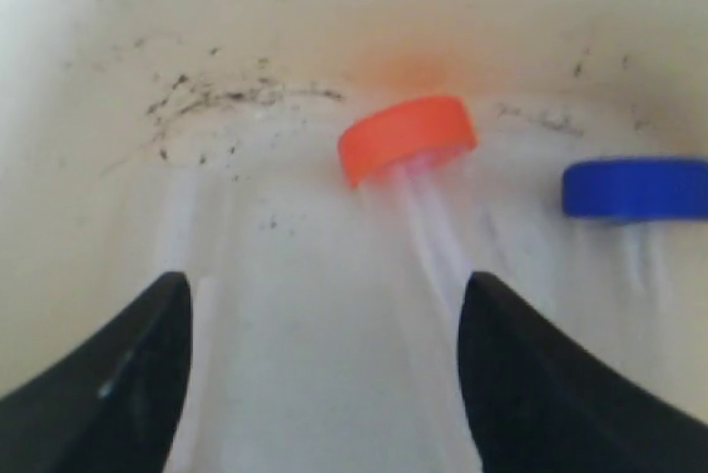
Query: In the gripper's frame, what is the left/right and up/down move toward the dark blue cap? In inches, please.
Result: Right by 3.1 inches, then up by 0.5 inches
Query: Tell me whether the jaws would still fall short of the dark blue cap once pushed 2 inches along their axis. Answer yes or no.
Result: No
